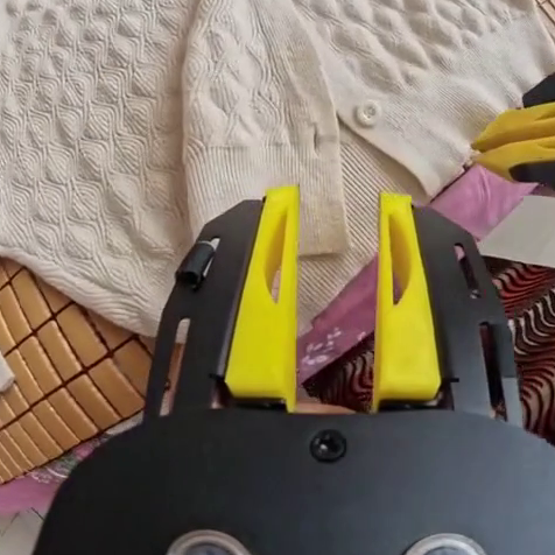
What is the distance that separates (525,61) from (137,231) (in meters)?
0.359

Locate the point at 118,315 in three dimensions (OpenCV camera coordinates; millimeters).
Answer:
(-108, 30, 217)

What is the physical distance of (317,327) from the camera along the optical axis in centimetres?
24.2

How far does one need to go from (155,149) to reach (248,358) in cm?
18.2

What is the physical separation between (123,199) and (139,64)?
0.101 meters

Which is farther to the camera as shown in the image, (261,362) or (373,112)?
(373,112)

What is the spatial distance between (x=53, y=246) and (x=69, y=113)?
3.81 inches

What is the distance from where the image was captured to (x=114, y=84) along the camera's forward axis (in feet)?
0.657

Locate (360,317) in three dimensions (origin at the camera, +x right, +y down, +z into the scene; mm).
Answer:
(62, 32, 249)

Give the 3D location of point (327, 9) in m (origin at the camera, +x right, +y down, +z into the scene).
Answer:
(0.030, -0.201, 0.192)

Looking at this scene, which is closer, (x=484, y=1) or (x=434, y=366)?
(x=434, y=366)

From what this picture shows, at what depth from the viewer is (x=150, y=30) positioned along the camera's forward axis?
196 millimetres

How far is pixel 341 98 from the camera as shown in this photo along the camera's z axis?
7.86 inches

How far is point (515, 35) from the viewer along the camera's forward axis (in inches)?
7.57

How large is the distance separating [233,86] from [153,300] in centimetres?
15.2

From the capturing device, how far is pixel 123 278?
215mm

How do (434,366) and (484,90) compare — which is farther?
(484,90)

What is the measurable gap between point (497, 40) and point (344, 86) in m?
0.167

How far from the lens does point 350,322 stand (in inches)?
9.79

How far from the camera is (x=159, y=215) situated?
21.2 centimetres

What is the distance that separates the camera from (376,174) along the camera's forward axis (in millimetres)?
208
